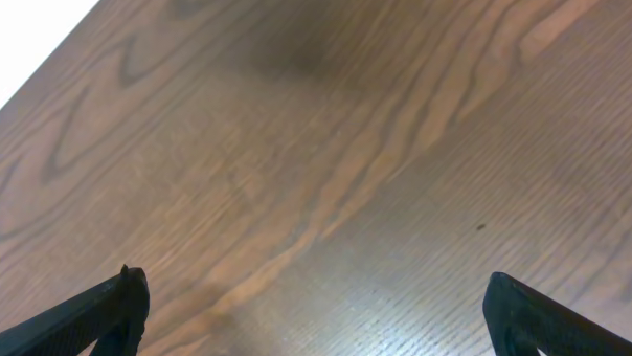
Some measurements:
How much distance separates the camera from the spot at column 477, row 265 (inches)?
10.7 in from the camera.
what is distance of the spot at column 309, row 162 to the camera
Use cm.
30.5 cm.
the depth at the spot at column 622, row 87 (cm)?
The depth is 25.4 cm.
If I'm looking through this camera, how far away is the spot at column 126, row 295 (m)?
Around 0.085 m.
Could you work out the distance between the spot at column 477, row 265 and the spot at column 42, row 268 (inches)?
roughly 17.1 in
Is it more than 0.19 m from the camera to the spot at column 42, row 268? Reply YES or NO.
YES
